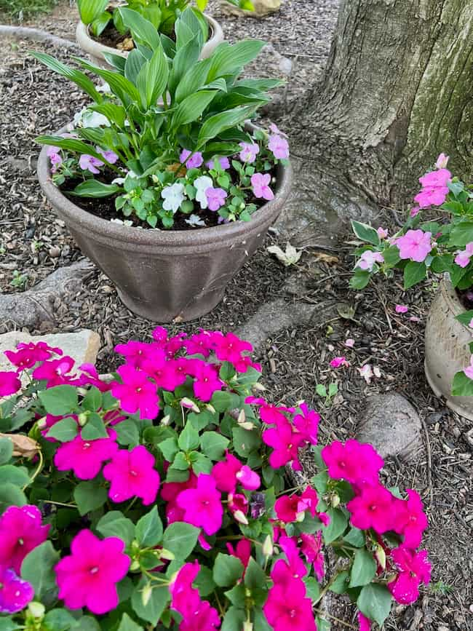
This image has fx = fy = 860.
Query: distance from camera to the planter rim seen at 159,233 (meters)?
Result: About 1.328 m
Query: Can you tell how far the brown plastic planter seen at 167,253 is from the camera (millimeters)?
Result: About 1347 mm
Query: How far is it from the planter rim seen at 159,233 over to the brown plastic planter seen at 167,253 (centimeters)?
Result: About 3.6 cm
